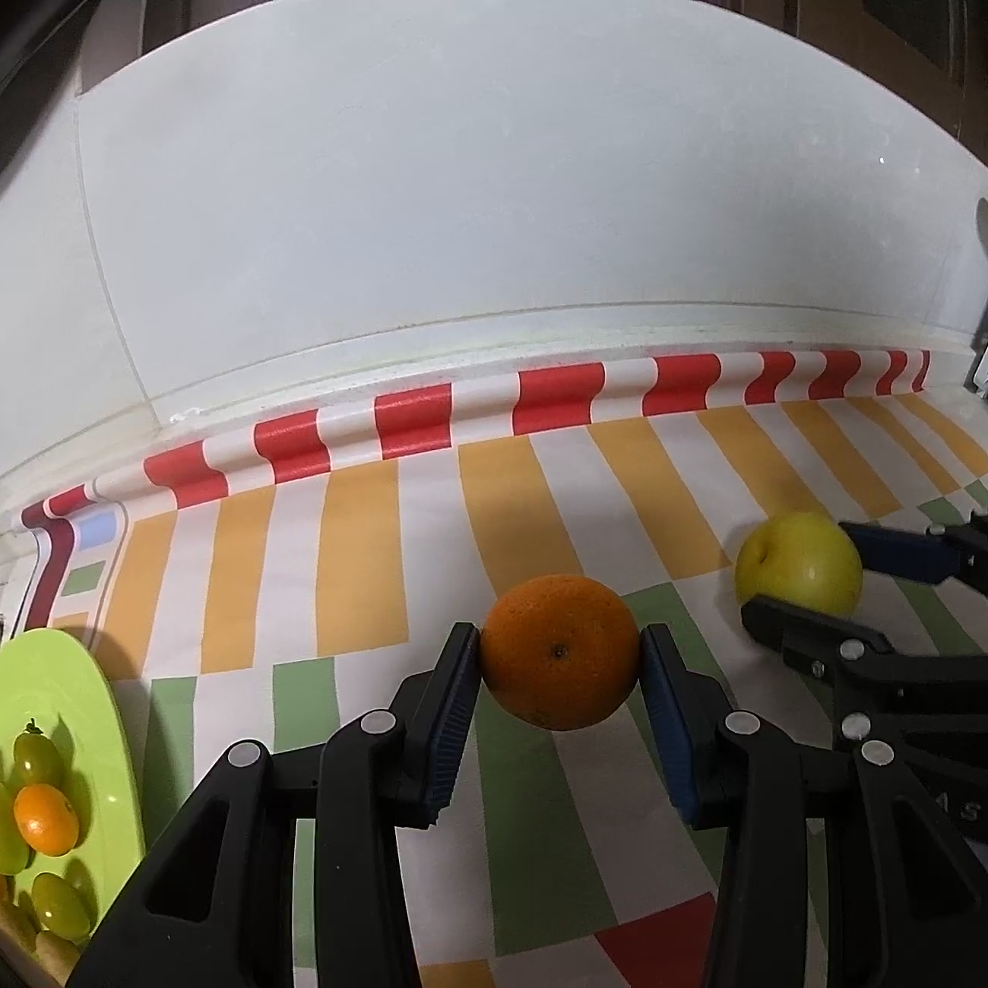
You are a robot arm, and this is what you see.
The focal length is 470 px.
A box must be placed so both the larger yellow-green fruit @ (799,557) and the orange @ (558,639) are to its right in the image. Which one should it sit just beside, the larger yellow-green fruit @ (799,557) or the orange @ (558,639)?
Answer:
the orange
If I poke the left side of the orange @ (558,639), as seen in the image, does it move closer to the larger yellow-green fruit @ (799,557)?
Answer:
yes
